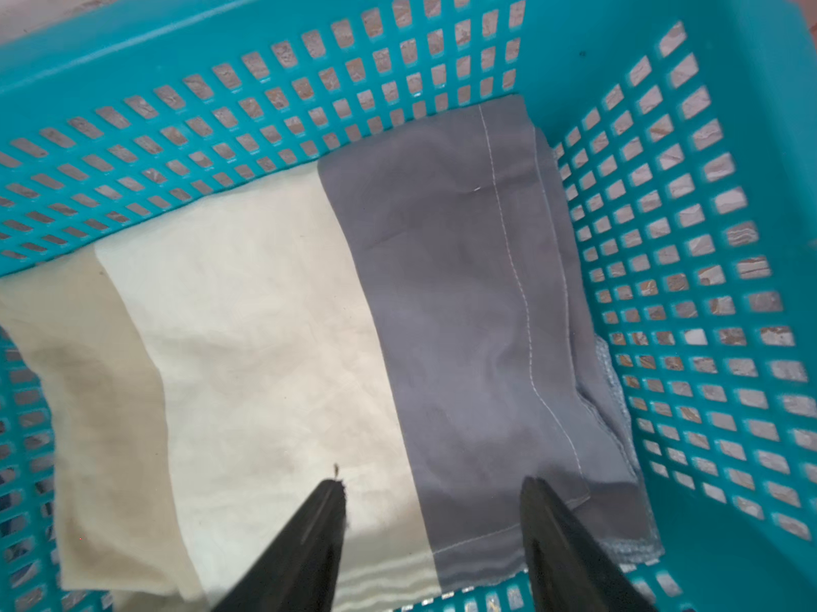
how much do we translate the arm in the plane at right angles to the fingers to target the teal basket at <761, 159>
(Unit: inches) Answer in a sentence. Pointing the fingers straight at the teal basket at <761, 159> calls for a shift of 3.5 inches right and 3.1 inches up.
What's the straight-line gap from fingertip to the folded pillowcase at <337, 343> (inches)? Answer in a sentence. Measured at the fingertips, my distance to the folded pillowcase at <337, 343> is 3.6 inches.
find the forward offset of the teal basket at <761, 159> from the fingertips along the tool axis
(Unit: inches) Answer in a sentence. In the gripper's forward direction, the gap from the tips to the teal basket at <761, 159> measures 1.7 inches.
